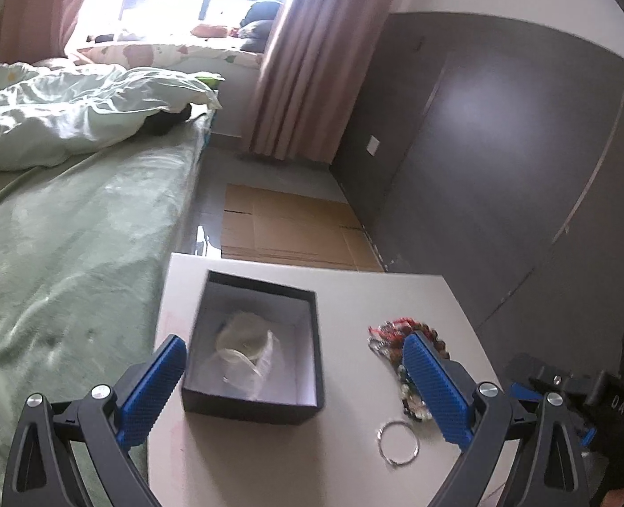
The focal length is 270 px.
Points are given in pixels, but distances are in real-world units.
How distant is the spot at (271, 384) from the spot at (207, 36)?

228.0 centimetres.

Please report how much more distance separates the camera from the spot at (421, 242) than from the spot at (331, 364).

71.1 centimetres.

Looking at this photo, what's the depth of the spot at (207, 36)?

147.1 centimetres.

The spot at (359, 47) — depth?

122.5 centimetres.

